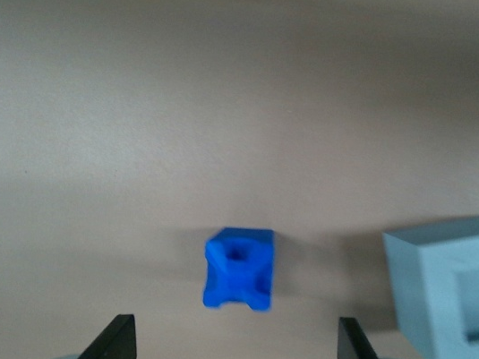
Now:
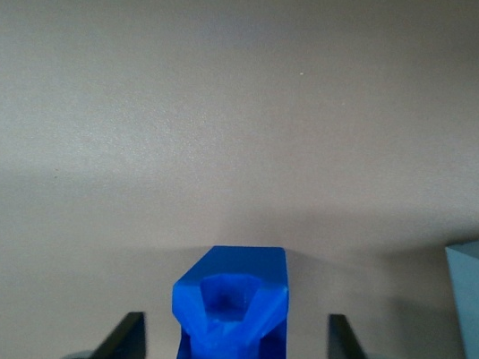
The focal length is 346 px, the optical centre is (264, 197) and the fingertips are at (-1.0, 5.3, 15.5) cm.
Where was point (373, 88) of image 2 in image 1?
[338, 122]
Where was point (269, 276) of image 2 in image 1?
[263, 240]
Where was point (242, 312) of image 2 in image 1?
[247, 258]
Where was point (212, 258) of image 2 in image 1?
[225, 231]
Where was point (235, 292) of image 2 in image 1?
[242, 249]
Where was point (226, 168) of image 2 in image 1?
[235, 174]
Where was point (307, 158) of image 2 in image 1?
[291, 168]
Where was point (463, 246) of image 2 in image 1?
[395, 232]
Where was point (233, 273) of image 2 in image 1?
[241, 237]
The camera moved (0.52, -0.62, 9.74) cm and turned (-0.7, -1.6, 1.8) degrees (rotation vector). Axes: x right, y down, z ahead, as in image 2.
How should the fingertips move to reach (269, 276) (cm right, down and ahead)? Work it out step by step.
In image 1: (263, 240)
Lens distortion: small
With the camera's turn undone = (263, 240) rotated by (0.7, 1.6, -1.8) degrees = (274, 236)
Shift in y = 236 - 276 = -40 px
Pixels from centre = 236 - 197 = 39 px
Depth = (focal length * move down - pixels from centre * move ahead) / shift = (346 * (-0.62) - 39 * 9.74) / (-40) = (-214.52 - 379.86) / (-40) = -594.38 / (-40) = 14.9 cm
Right of the camera = (x - centre x) * depth / focal length = (269 - 264) * 14.9 / 346 = 0.2 cm
Down from the camera = (y - centre y) * depth / focal length = (276 - 197) * 14.9 / 346 = 3.4 cm
From the fingertips = (right, down, depth) - fingertips = (0.2, 3.4, 14.9) - (-1.0, 5.3, 15.5) = (1.2, -1.9, -0.6) cm
Between the fingers? no
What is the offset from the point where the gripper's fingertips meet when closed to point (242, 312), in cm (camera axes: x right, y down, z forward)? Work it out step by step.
In image 1: (247, 258)
Lens distortion: small
With the camera's turn undone = (247, 258) rotated by (0.7, 1.6, -1.8) degrees = (259, 254)
Shift in y = 254 - 312 = -58 px
Pixels from centre = 254 - 197 = 57 px
Depth = (focal length * move down - pixels from centre * move ahead) / shift = (346 * (-0.62) - 57 * 9.74) / (-58) = (-214.52 - 555.18) / (-58) = -769.7 / (-58) = 13.3 cm
Right of the camera = (x - centre x) * depth / focal length = (242 - 264) * 13.3 / 346 = -0.8 cm
Down from the camera = (y - centre y) * depth / focal length = (312 - 197) * 13.3 / 346 = 4.4 cm
From the fingertips = (right, down, depth) - fingertips = (-0.8, 4.4, 13.3) - (-1.0, 5.3, 15.5) = (0.2, -0.9, -2.2) cm
Between the fingers? maybe
